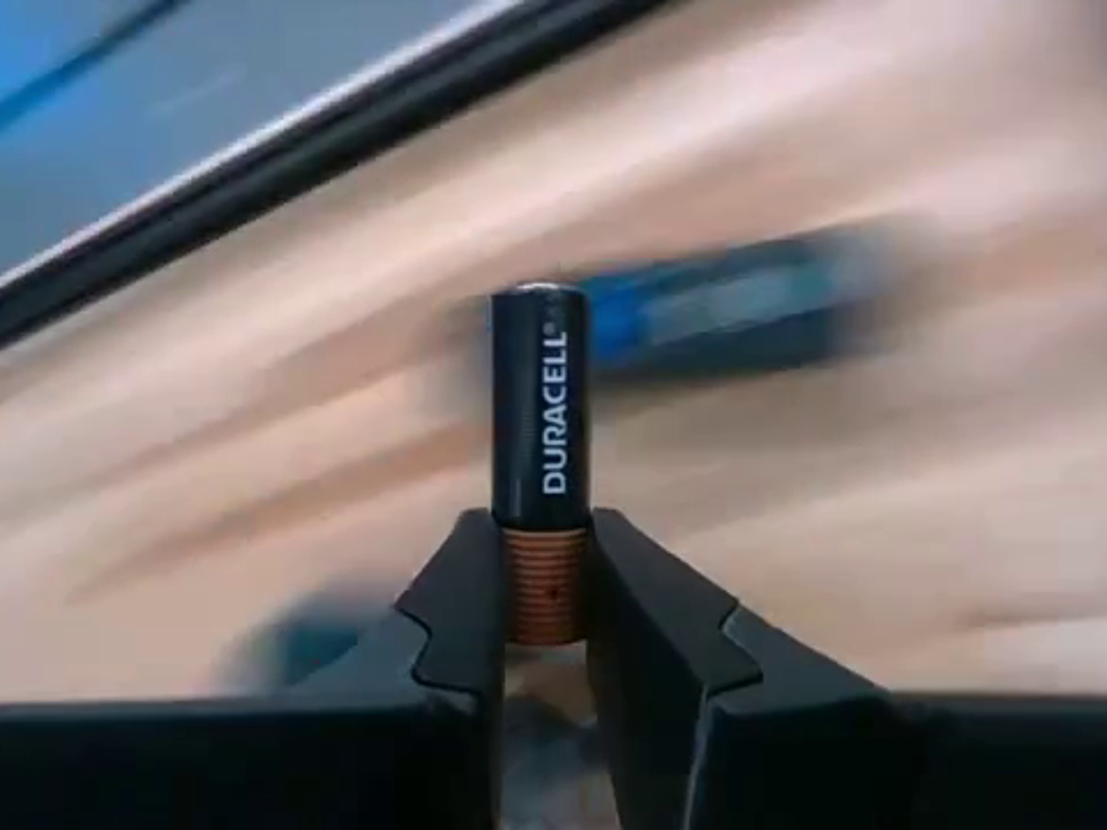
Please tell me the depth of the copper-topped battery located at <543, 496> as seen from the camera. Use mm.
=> roughly 94 mm
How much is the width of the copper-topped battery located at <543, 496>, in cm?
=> roughly 1.2 cm
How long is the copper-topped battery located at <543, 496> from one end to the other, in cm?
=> roughly 4.5 cm
